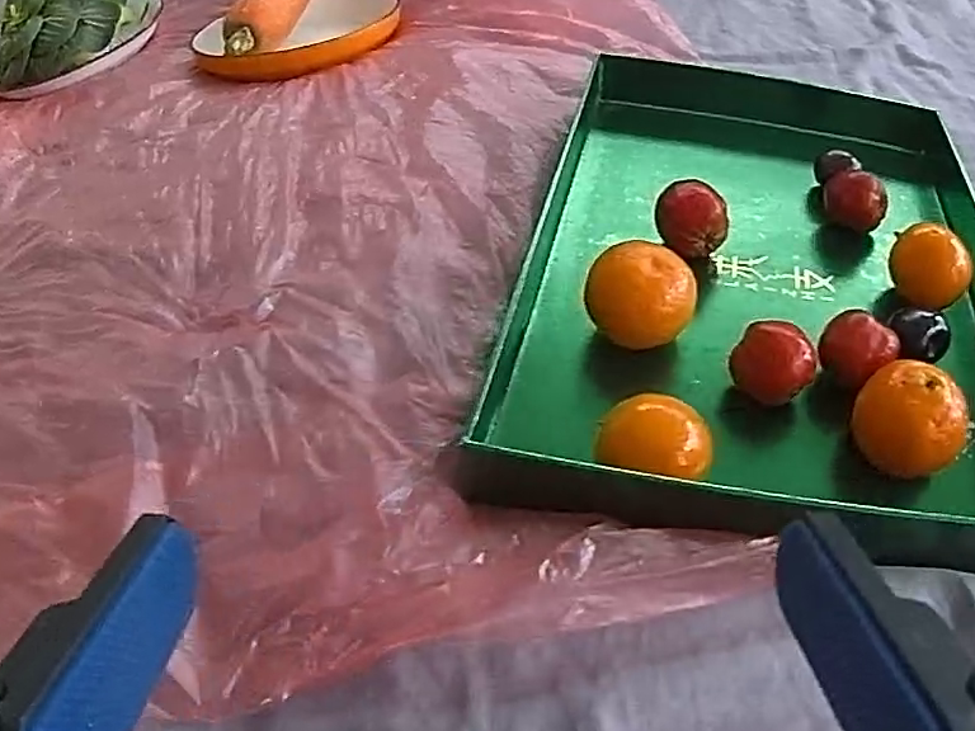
Depth relative to the camera, the green tray at [653, 125] vs the orange at [639, 296]: closer or farther?

farther

Does the orange at [639, 296] measure wider than 30 mm? Reply YES or NO.

YES

To reach the dark purple fruit at [922, 330], does the orange at [639, 296] need to go left or right, judging by the image?

right

